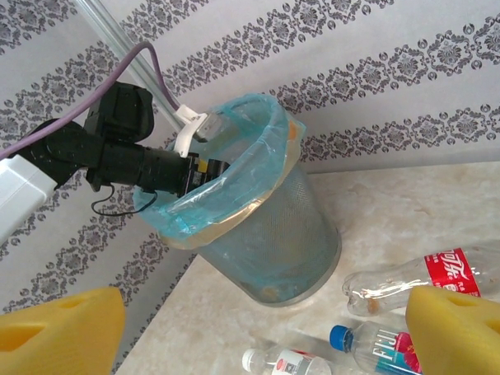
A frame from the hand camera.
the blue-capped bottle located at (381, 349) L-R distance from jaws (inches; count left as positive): -5
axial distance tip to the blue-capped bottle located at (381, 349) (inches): 7
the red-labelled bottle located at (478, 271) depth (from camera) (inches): 15
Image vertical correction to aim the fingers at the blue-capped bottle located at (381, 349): down
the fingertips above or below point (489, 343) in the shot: above
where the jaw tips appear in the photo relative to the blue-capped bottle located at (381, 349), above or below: above
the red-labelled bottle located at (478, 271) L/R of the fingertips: right
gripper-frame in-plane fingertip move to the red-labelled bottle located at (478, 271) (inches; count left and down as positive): (-10, 8)
